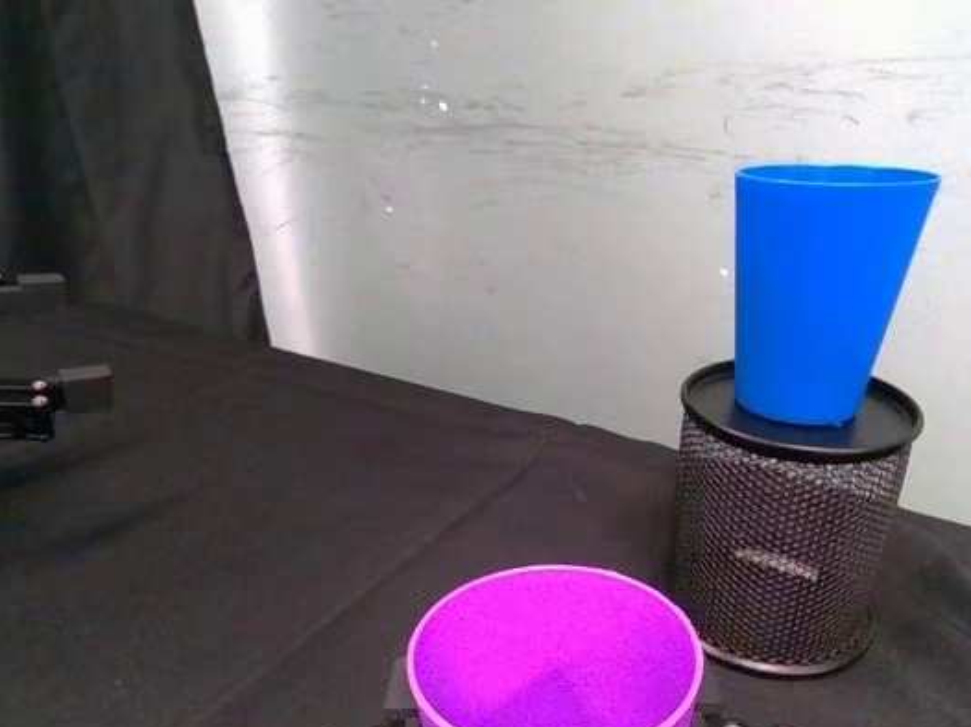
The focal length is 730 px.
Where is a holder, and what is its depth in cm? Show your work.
Position in the image: (794, 526)
Endpoints: (678, 508), (885, 534)
Size in pixels = √((885 - 678)² + (534 - 508)²) = 209 px
True size ≈ 7.3 cm
Distance = focal length × true size / size in pixels = 730 × 7.3 / 209 = 25.5 cm
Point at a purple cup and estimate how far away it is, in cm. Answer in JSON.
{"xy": [554, 702], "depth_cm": 16.1}
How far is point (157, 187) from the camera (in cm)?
82.1
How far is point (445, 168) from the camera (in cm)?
80.1
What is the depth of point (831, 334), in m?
0.237
